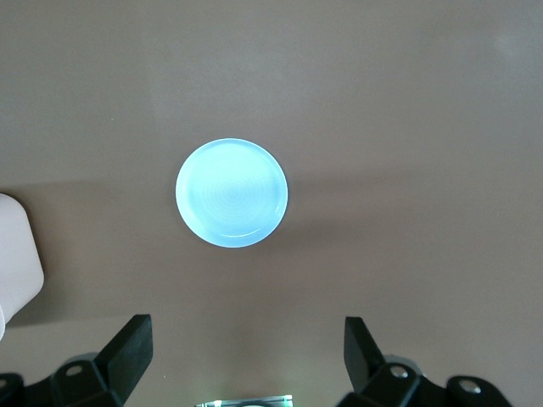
what's the in-plane offset to the light blue plate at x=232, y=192 from the tool tip's line
(in cm) No need to be exact. Just the number. Use signs: + is right and down. [-6, -3]
Find the depth of the light blue plate. (in cm) No need to be exact. Just the number. 56
